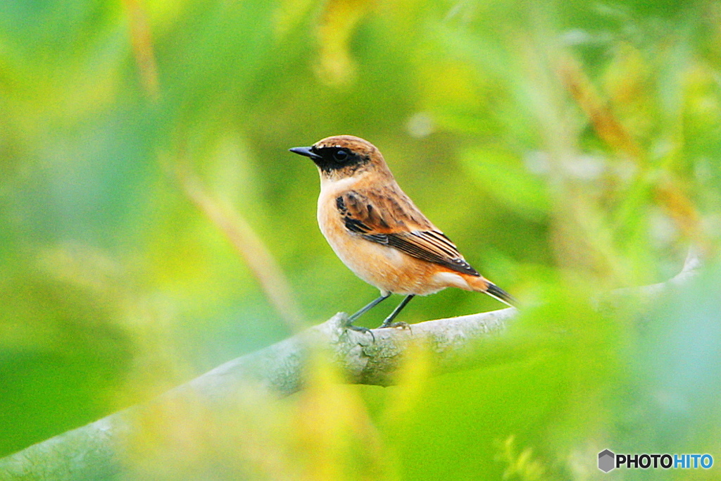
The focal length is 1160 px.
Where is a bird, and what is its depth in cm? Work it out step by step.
Pixel: (384, 230)
Opposite edges: (310, 146), (512, 305)
Size in the image = √((512 - 310)² + (305 - 146)²) = 257 px
Actual size ≈ 11.2 cm
Depth = focal length × actual size / size in the image = 1160 × 11.2 / 257 = 50.6 cm
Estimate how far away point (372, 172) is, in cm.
53.8
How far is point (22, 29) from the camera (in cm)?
32.0
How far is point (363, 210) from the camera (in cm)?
51.5
